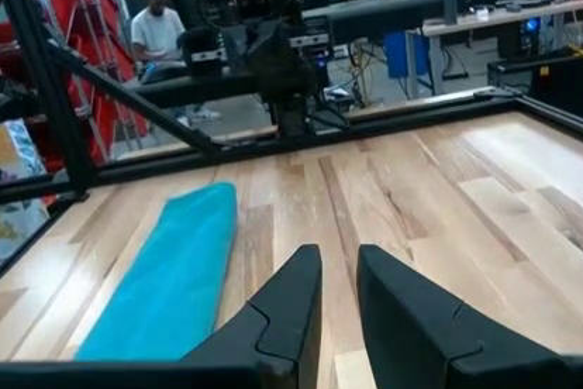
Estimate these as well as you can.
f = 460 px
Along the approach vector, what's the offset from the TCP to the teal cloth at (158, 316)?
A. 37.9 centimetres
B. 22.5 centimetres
B. 22.5 centimetres
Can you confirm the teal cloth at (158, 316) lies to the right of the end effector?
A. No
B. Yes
A. No
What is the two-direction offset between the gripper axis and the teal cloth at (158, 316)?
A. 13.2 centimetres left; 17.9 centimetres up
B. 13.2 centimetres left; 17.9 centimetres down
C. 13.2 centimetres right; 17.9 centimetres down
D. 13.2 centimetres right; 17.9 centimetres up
B. 13.2 centimetres left; 17.9 centimetres down
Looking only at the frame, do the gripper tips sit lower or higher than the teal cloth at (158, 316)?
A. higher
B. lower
A. higher
